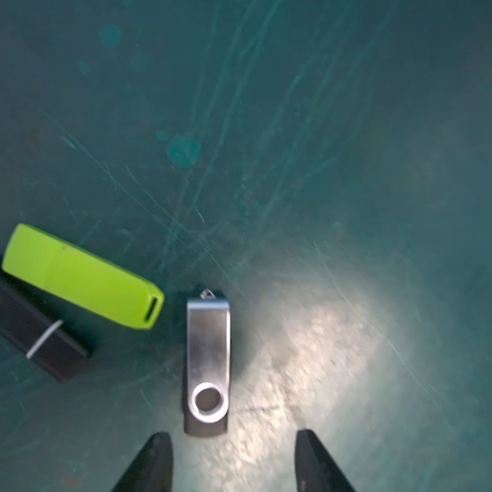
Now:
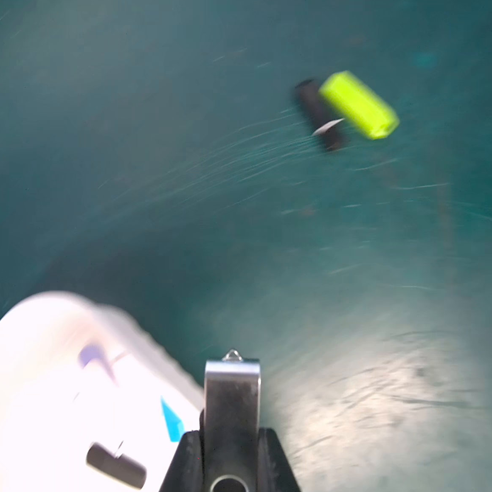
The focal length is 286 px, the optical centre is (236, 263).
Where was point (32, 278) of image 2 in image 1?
out of view
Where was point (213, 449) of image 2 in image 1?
moved
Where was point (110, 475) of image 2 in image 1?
out of view
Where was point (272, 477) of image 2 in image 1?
on the gripper
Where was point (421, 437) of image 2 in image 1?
out of view
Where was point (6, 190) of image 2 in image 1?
out of view
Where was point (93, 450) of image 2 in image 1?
out of view
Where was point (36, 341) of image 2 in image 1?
out of view
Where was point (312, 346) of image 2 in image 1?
out of view
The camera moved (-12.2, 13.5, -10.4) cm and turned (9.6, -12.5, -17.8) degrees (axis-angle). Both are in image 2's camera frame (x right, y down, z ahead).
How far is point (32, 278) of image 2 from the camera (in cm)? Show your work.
Match in image 1: out of view, so can't triangulate
Estimated depth ≈ 25.7 cm
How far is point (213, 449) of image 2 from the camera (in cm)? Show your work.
Match in image 1: it moved, so can't triangulate
Estimated depth ≈ 8.3 cm
